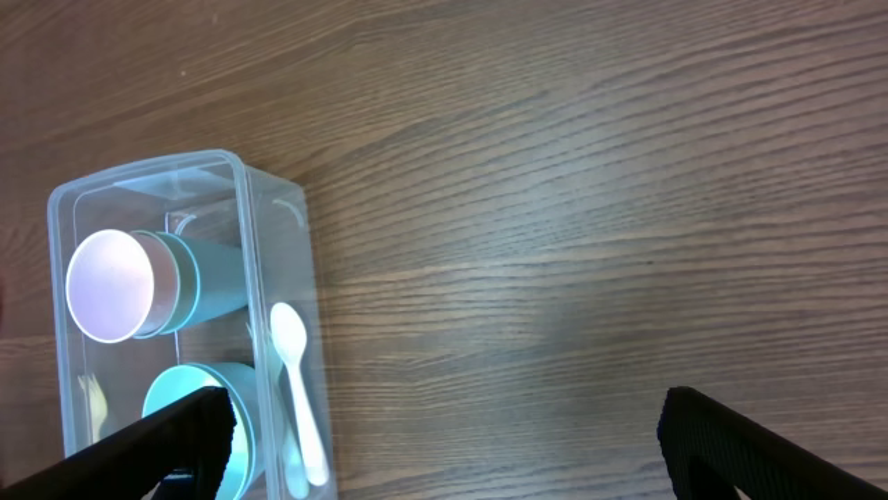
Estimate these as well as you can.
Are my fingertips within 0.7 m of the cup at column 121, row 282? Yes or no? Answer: yes
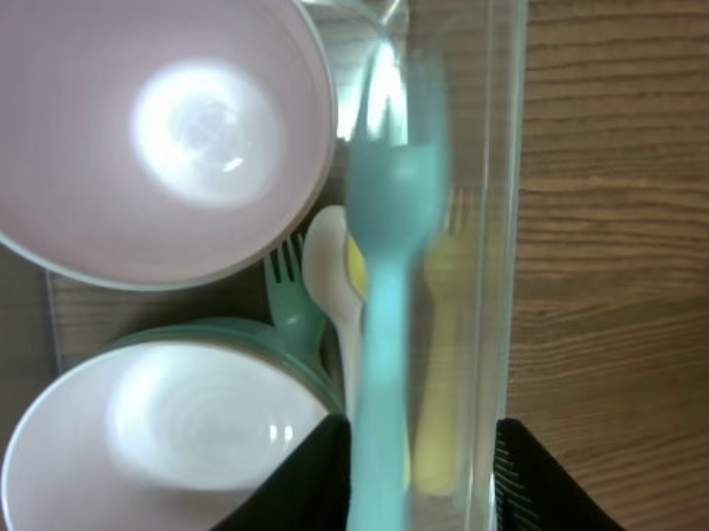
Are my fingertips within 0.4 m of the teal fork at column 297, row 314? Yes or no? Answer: yes
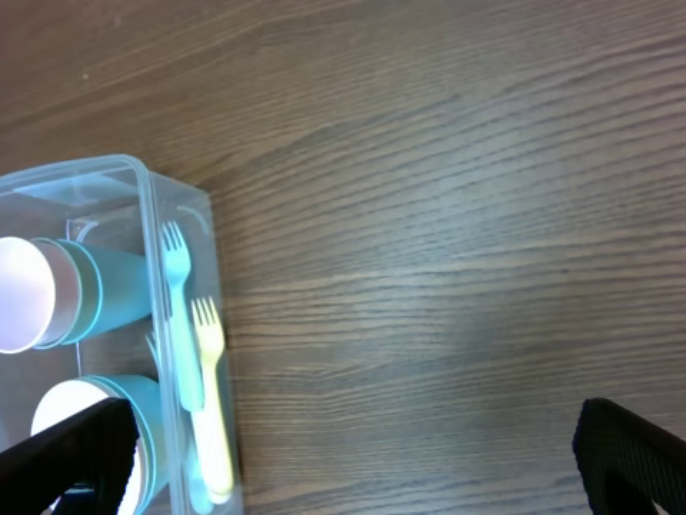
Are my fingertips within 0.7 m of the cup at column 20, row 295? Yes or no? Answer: yes
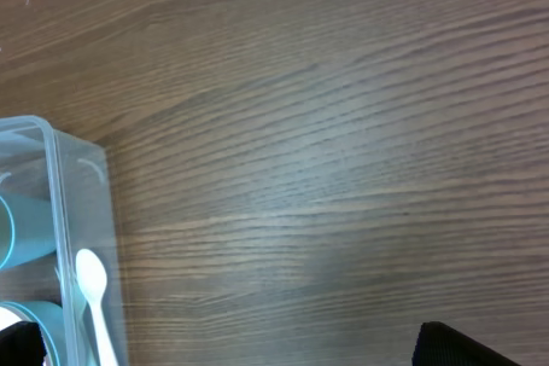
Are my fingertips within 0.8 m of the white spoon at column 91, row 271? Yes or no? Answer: yes
